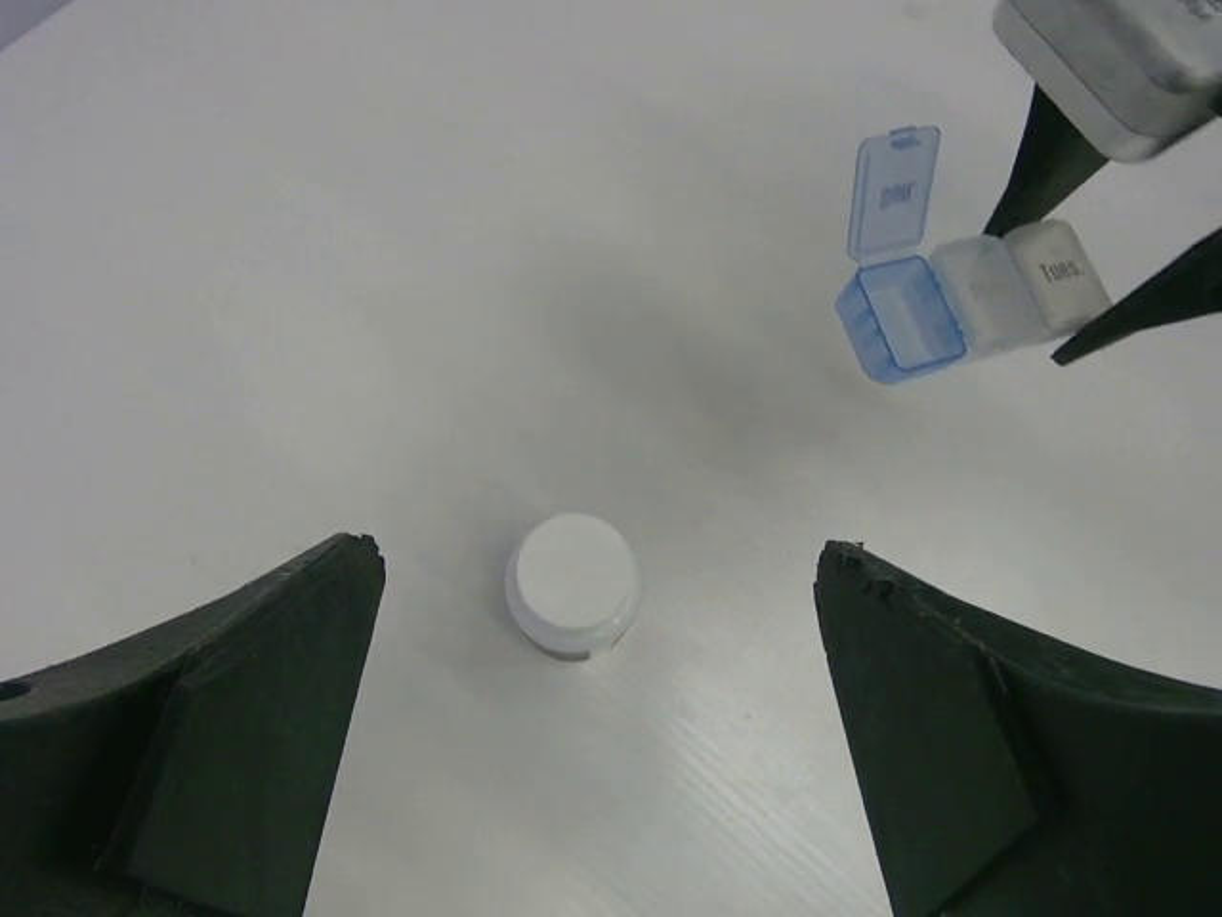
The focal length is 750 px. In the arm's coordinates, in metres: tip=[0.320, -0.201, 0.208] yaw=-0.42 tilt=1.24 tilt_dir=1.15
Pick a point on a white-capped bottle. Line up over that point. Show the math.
White-capped bottle: pixel (569, 583)
Spot straight below the gripper: (596, 632)
Offset right in the picture ≈ -0.009 m
Offset up in the picture ≈ 0.015 m
Picture right, in the arm's axes = (cos(yaw), sin(yaw)) = (cos(-0.42), sin(-0.42)) = (0.913, -0.408)
Picture up, in the arm's axes = (-sin(yaw), cos(yaw)) = (0.408, 0.913)
Move = offset right · picture right + offset up · picture up = -0.009 · (0.913, -0.408) + 0.015 · (0.408, 0.913) = (-0.002, 0.017) m
Target = tip + move = (0.320, -0.201) + (-0.002, 0.017) = (0.318, -0.184) m
Distance to move = √((-0.002)² + 0.017²) = 0.017 m
Lined up before moving (within 0.02 m)? 0.017 < 0.02, so yes
